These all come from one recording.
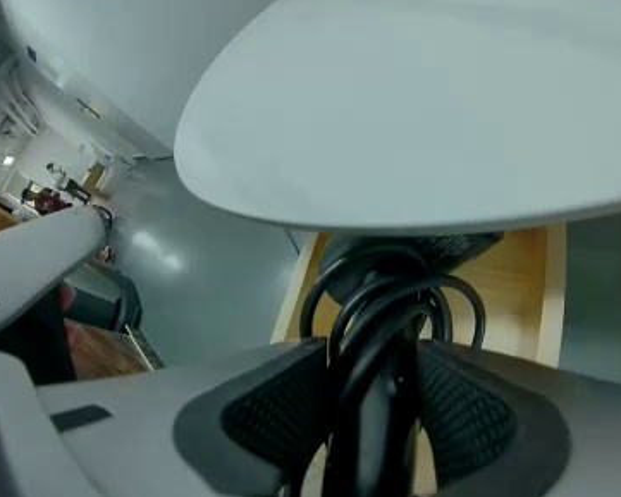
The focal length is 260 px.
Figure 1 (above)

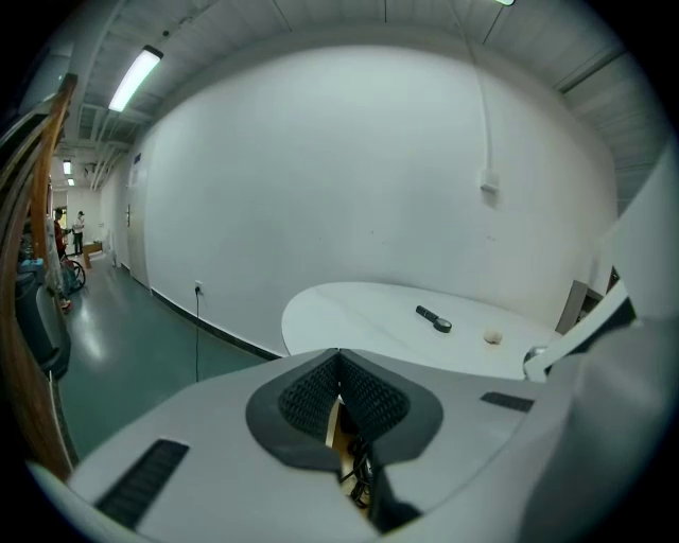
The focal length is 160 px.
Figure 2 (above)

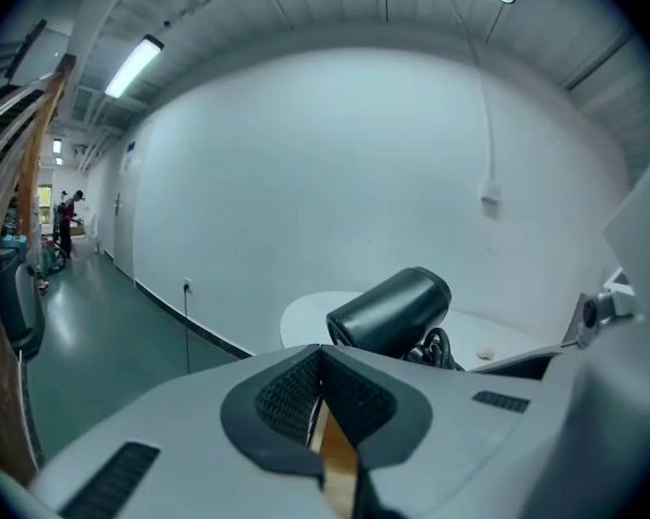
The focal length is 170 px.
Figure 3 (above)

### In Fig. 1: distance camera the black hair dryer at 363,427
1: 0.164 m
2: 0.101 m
2

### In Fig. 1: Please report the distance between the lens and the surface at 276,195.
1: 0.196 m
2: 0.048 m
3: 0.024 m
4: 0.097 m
4

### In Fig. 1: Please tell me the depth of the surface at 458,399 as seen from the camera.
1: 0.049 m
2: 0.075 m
2

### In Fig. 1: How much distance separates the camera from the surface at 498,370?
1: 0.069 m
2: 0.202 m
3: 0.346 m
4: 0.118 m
1

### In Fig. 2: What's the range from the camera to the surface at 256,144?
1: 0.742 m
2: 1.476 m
1

